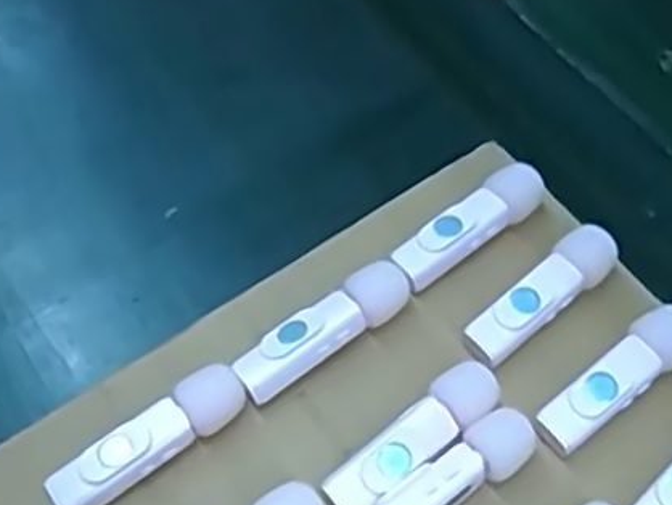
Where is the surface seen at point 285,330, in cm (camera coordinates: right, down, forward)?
(-1.7, 2.6, 31.9)

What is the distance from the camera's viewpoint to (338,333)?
0.320 metres

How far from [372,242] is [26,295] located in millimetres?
133

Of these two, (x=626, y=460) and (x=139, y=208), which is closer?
(x=626, y=460)

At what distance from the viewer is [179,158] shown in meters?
0.400

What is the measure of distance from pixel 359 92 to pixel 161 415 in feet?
0.563

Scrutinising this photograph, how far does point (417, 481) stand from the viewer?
295 millimetres

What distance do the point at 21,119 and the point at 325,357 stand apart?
0.599 ft

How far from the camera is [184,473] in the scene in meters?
0.312

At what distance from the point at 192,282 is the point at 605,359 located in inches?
6.22

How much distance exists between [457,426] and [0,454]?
146mm

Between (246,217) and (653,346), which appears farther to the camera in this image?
(246,217)

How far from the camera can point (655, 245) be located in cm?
37.4

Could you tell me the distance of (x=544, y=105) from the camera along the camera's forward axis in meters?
0.418

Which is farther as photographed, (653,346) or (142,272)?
(142,272)

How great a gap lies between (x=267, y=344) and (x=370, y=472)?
5.3 centimetres

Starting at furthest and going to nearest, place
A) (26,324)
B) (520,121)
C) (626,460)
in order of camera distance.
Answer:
(520,121) → (26,324) → (626,460)

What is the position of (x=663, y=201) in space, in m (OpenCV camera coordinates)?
(0.134, -0.021, 0.390)

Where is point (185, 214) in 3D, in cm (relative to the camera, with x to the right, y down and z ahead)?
(-6.0, -1.5, 38.6)

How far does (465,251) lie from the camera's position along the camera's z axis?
0.339 metres

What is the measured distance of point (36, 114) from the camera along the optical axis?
16.17 inches

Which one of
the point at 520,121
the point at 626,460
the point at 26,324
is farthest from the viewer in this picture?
the point at 520,121

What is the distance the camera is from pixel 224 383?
1.031 feet
